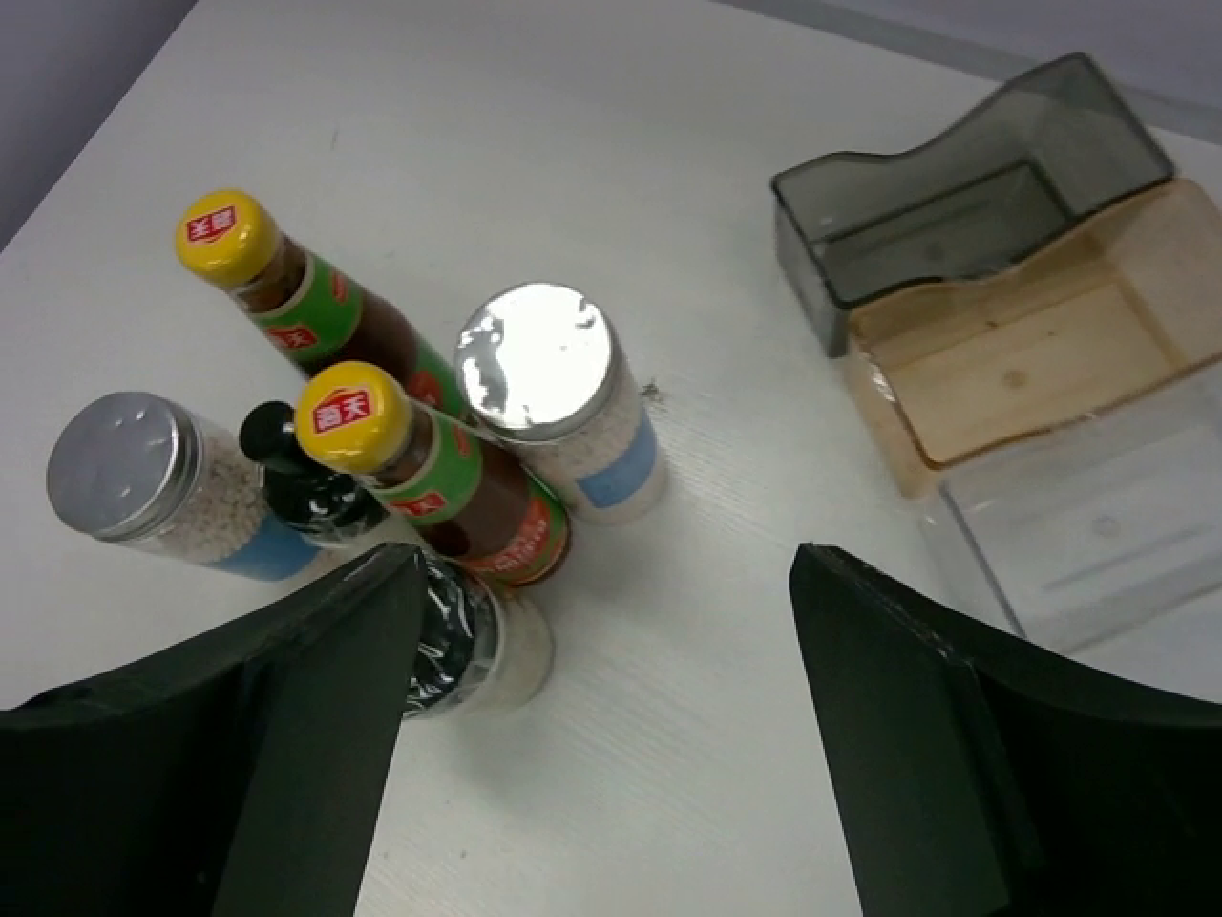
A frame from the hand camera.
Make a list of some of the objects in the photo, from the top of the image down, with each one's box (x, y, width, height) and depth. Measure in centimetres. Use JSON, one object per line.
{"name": "clear plastic bin", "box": [771, 53, 403, 304], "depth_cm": 38.5}
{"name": "clear plastic bin", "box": [846, 180, 376, 317], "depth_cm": 37.5}
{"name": "sauce bottle with yellow cap", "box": [176, 189, 294, 229], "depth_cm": 28.6}
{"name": "clear jar with silver lid", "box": [454, 283, 212, 240], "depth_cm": 25.8}
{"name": "sauce bottle with yellow cap", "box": [294, 361, 275, 224], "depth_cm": 27.1}
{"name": "clear plastic bin", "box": [922, 367, 300, 284], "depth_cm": 34.6}
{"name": "clear jar with silver lid", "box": [46, 392, 296, 189], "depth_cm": 27.7}
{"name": "small black bottle", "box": [239, 401, 179, 147], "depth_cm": 30.0}

